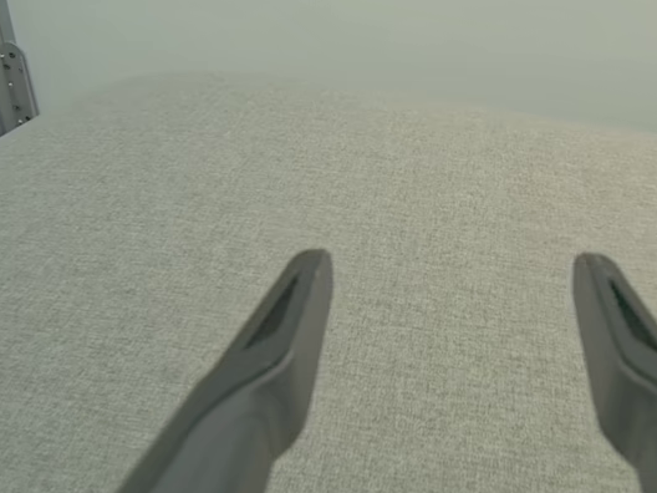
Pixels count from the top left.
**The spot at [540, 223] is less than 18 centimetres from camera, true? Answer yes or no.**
no

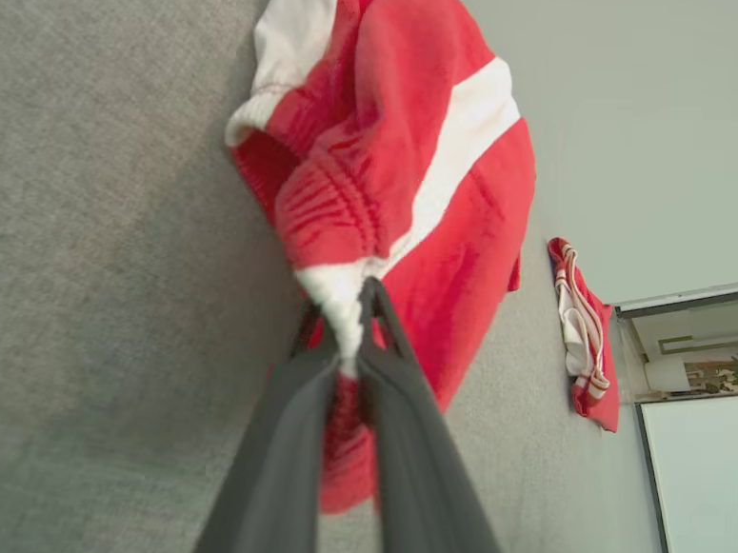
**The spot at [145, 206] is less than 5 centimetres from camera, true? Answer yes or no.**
no

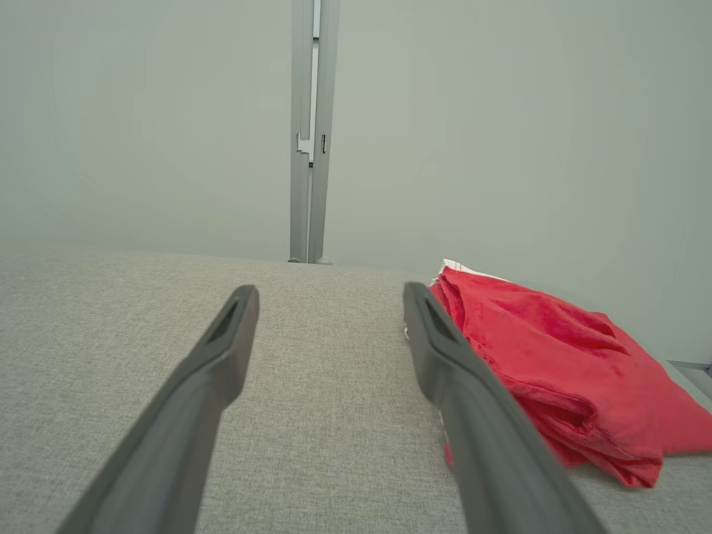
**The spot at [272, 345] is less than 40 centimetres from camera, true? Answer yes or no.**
yes

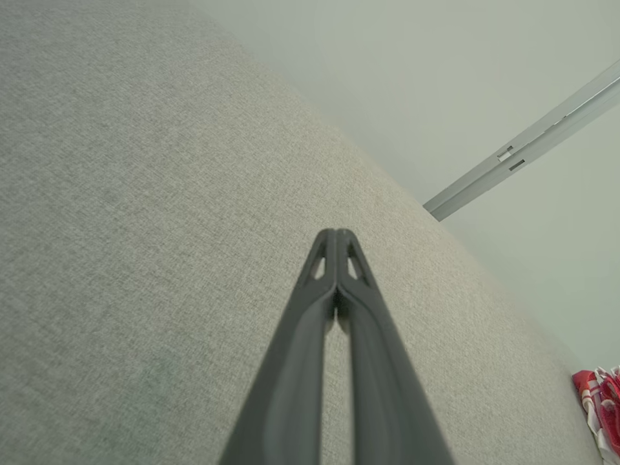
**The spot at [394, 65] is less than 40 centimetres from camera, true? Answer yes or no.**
no

